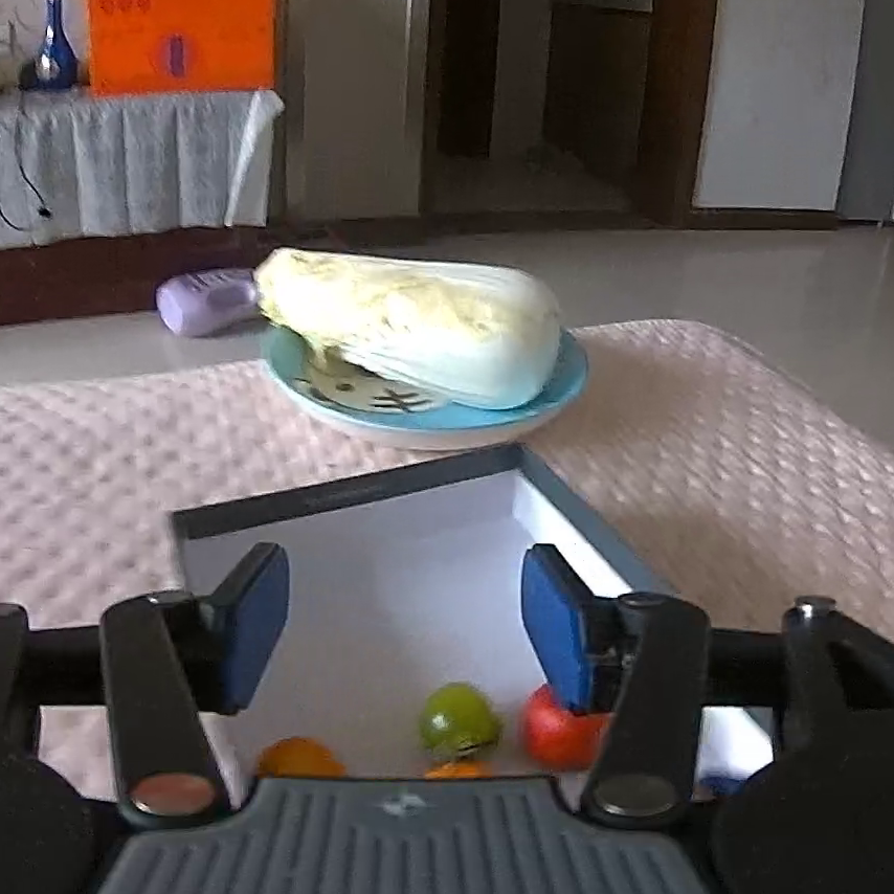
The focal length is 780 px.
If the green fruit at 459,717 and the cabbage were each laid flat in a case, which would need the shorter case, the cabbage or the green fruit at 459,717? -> the green fruit
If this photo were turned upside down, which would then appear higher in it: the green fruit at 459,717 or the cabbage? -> the green fruit
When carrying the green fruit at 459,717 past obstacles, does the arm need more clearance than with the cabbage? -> no
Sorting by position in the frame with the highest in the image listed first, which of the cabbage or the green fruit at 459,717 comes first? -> the cabbage
